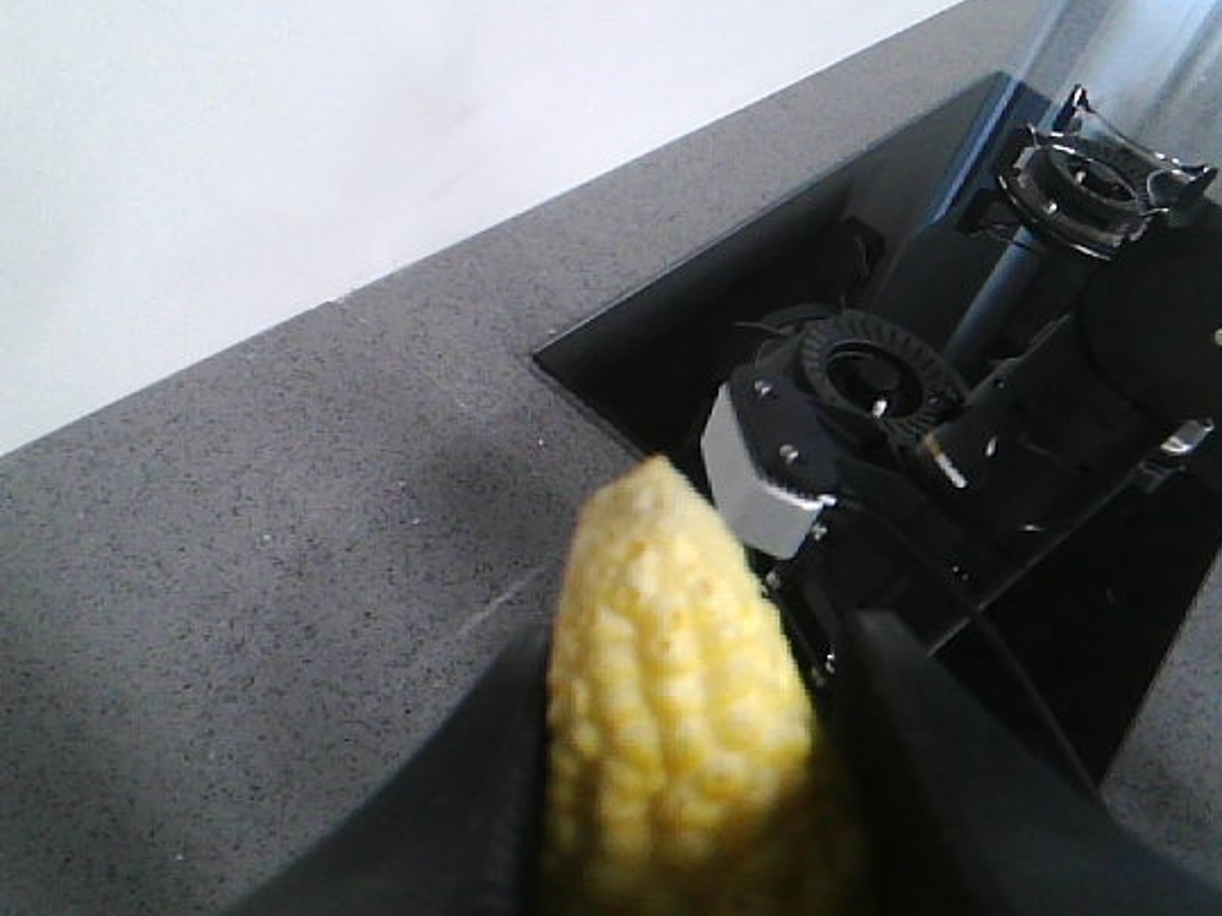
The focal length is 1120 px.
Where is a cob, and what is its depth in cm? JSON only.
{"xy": [703, 874], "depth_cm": 8.4}
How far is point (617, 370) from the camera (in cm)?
69.9
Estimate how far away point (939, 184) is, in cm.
97.6
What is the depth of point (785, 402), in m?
0.366
